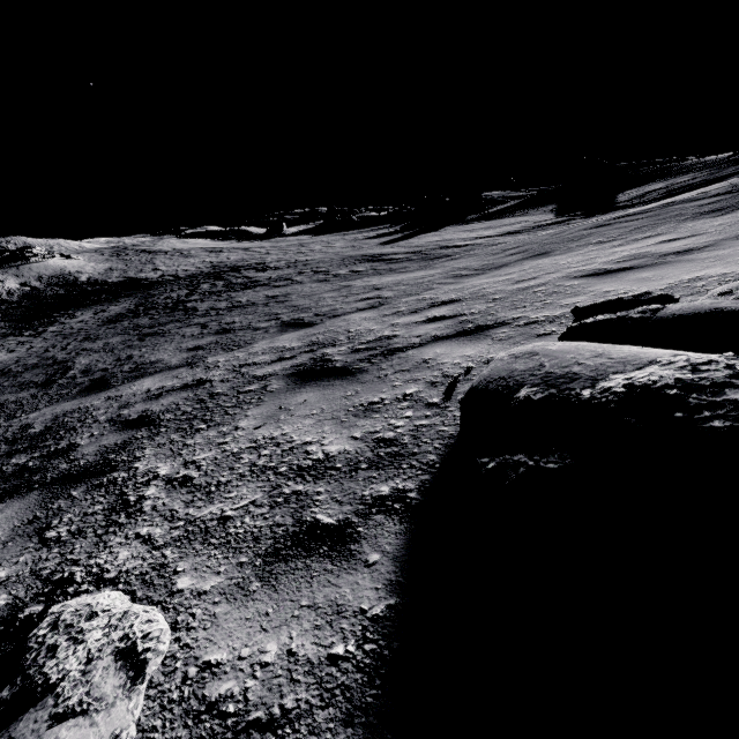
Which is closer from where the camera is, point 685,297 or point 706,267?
point 685,297

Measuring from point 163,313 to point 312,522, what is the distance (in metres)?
15.6

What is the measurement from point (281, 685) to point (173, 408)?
433 cm

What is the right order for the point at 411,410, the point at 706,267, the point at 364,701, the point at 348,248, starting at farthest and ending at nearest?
the point at 348,248, the point at 706,267, the point at 411,410, the point at 364,701

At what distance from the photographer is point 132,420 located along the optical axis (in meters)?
4.79

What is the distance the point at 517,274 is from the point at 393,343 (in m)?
3.80

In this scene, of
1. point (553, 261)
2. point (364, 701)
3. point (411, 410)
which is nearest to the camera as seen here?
point (364, 701)

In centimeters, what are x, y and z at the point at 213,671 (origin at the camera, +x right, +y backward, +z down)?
(-52, -123, 100)

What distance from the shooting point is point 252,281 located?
748 inches

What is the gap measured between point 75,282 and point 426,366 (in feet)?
127

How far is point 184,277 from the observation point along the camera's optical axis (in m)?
26.7

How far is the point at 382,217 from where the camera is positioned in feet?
246

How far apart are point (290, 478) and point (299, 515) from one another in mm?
415

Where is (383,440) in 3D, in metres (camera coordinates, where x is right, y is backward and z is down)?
(0.09, -2.37, 0.46)

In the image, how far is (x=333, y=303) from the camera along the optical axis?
32.0 feet

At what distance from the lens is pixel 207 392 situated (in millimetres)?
5008

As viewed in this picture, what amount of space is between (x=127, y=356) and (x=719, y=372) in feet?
36.1

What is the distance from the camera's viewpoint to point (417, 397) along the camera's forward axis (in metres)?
2.85

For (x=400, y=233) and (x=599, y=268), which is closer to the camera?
(x=599, y=268)

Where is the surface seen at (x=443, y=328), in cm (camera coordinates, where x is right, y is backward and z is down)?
(95, -471, -52)

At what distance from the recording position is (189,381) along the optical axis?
5859mm

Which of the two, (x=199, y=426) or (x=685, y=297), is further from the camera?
(x=199, y=426)

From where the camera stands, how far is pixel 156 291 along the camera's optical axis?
23.0 m
